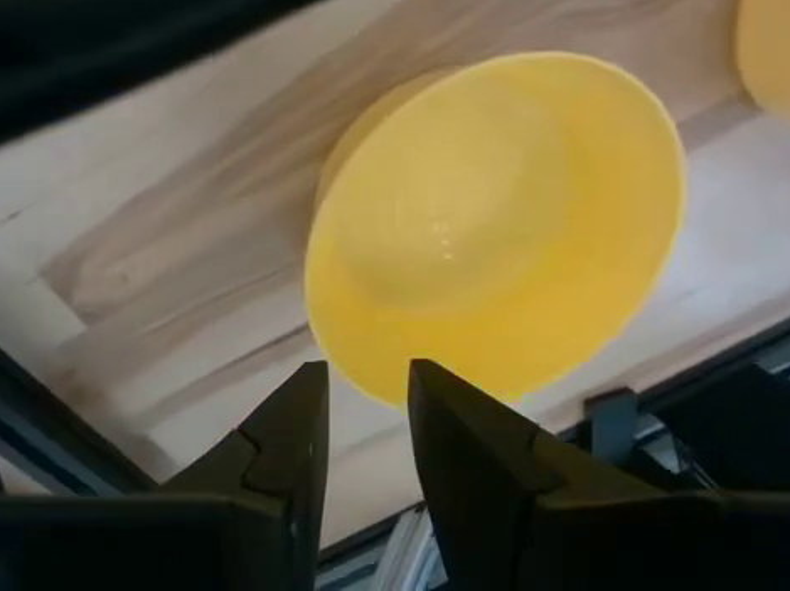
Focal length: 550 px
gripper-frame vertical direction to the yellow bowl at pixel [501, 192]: Up
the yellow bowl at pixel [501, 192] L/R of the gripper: Right
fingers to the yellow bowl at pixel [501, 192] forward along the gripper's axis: 10.2 cm
